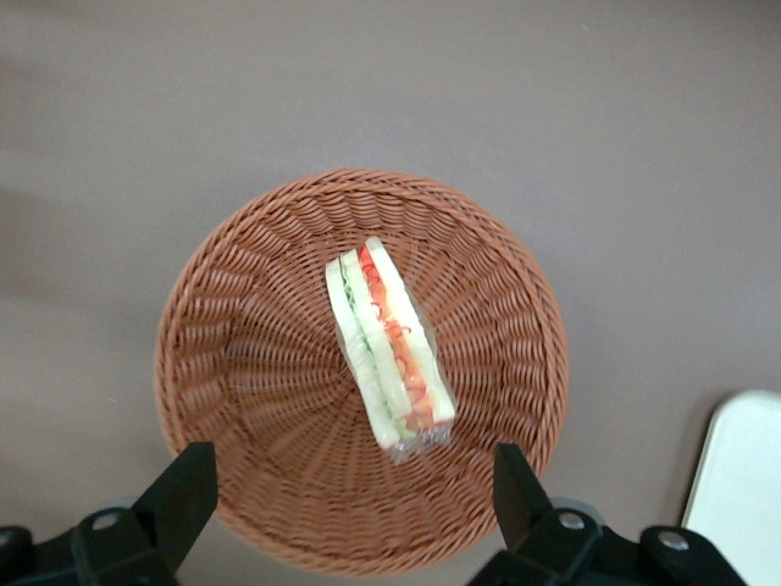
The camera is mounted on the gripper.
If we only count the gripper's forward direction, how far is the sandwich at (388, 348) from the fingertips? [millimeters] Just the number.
114

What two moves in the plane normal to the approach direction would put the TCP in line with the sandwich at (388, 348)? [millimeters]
right by 10 / up by 5

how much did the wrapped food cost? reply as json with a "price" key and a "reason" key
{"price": null, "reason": "can't tell the price from the photo"}

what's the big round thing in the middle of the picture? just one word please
basket

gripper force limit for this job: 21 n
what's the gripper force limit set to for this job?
the gripper force limit is 21 n.

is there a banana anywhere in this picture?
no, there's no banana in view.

